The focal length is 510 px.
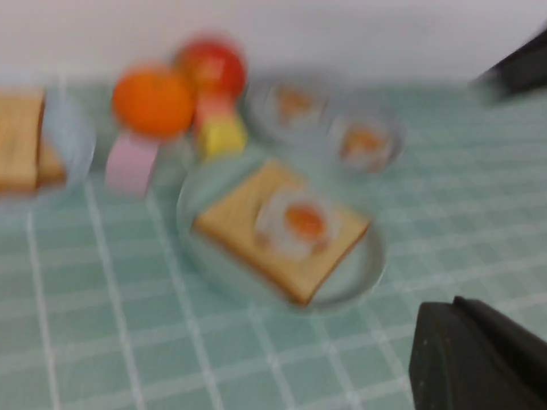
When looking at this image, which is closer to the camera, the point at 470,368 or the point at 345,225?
the point at 470,368

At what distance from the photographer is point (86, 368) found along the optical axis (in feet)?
1.05

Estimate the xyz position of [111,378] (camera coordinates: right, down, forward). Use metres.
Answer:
(-0.102, 0.111, 0.322)

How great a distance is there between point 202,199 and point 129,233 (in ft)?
0.23

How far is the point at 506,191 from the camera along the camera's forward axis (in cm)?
60.4

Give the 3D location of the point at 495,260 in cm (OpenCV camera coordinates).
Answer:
(21.6, 5.4, 51.3)

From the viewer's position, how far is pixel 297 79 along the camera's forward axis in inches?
24.20

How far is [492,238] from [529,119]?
0.30m

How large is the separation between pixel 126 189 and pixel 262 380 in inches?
7.70

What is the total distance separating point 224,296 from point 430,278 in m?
0.20

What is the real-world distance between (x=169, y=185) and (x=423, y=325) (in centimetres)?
36.5

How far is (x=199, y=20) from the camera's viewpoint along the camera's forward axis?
540 millimetres

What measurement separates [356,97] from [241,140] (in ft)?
0.70

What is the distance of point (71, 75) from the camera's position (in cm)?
52.0

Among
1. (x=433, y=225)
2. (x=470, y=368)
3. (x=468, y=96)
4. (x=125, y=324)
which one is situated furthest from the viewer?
(x=468, y=96)

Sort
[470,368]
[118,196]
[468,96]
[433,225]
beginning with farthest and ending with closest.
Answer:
[468,96] > [433,225] > [118,196] > [470,368]

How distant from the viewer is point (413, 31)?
0.67m

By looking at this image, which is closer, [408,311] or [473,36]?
[408,311]

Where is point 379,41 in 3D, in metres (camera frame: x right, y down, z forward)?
(0.133, -0.208, 0.663)

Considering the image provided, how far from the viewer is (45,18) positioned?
1.564 feet

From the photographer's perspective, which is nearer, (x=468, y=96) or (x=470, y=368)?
(x=470, y=368)

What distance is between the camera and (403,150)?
602 mm

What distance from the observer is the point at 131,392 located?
0.32 meters
